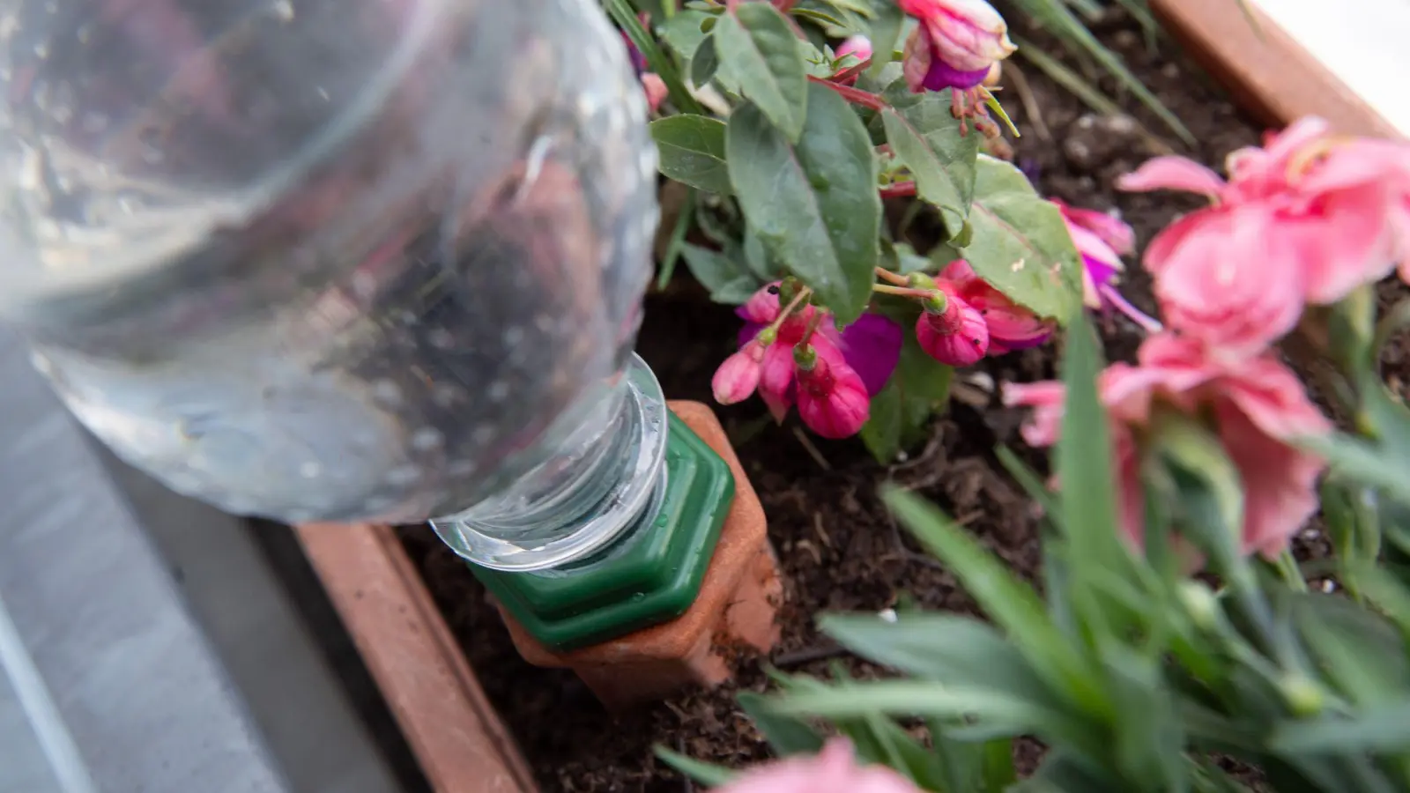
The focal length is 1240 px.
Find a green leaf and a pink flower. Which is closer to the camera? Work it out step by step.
Green leaf: at (812, 196), depth ≈ 21.1 cm
Pink flower: at (1230, 410), depth ≈ 15.8 cm
Compare the depths: 15.8 < 21.1
Closer to the camera: pink flower
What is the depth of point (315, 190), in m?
0.161
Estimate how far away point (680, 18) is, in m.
0.224
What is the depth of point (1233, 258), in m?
0.153
